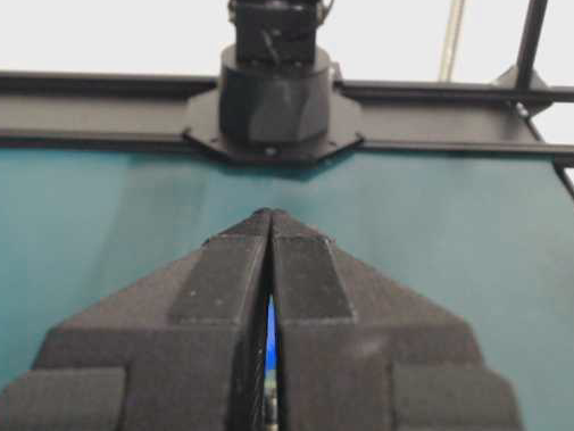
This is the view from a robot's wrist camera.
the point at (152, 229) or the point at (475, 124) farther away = the point at (475, 124)
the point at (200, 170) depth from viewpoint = 71 cm
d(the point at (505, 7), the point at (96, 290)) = 109 cm
